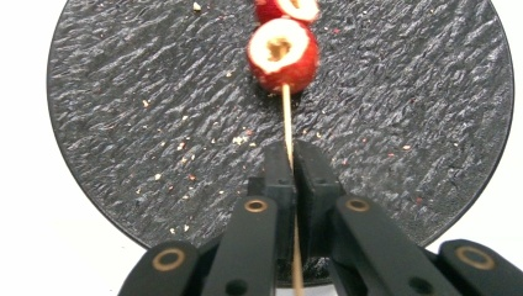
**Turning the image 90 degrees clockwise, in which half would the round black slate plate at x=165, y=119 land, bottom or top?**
Top

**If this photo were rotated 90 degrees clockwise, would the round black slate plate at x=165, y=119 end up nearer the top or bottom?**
Top

